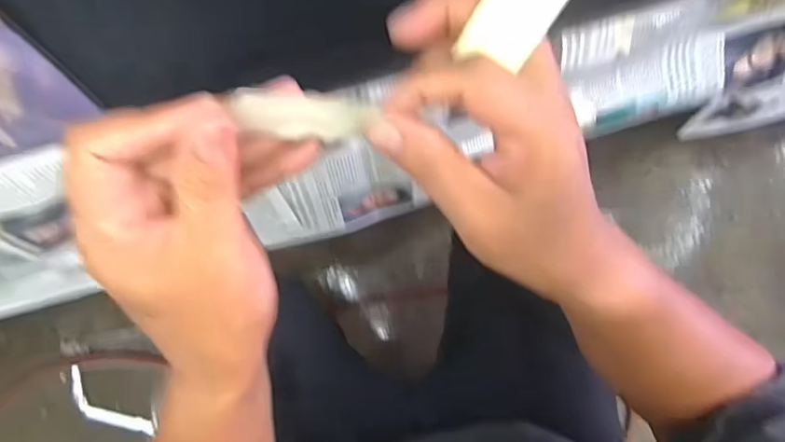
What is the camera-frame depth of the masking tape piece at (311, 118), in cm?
21.4
